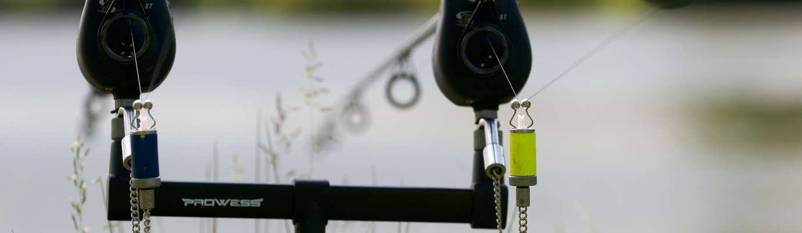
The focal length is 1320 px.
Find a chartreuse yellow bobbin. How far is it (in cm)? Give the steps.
Pixel: (522, 152)
Edges: (521, 129), (523, 176)
Size in the image = √((523 - 521)² + (176 - 129)²) = 47 px
Actual size ≈ 2.6 cm
Depth = focal length × actual size / size in the image = 1320 × 2.6 / 47 = 73.0 cm
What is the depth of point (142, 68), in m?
0.840
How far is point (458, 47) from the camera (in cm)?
86.6
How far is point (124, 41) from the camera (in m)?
0.838
